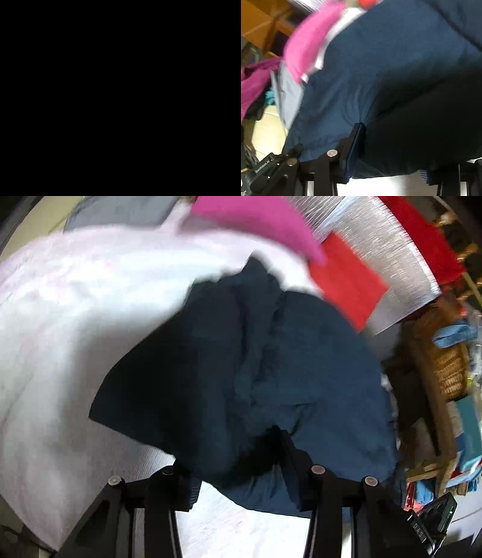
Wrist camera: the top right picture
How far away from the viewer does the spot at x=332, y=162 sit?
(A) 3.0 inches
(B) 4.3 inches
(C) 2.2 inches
(A) 3.0 inches
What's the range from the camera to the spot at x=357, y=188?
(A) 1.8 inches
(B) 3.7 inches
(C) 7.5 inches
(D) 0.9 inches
(C) 7.5 inches
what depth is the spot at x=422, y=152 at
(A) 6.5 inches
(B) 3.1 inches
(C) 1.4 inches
(B) 3.1 inches
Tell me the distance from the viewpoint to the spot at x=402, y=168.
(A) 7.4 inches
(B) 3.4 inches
(B) 3.4 inches
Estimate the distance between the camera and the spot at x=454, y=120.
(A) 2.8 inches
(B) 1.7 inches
(A) 2.8 inches
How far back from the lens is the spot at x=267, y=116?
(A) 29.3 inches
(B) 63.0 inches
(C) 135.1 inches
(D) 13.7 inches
(A) 29.3 inches
